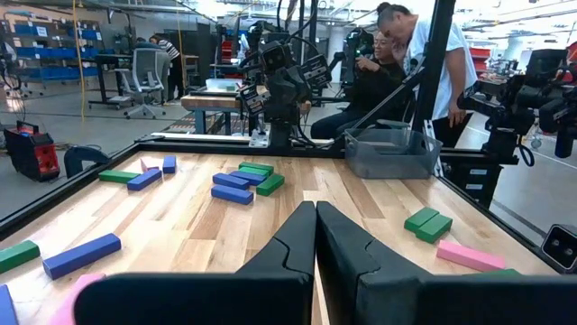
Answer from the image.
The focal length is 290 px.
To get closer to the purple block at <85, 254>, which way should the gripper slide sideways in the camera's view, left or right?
Left
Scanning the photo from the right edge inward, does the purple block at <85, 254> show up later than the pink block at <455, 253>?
Yes
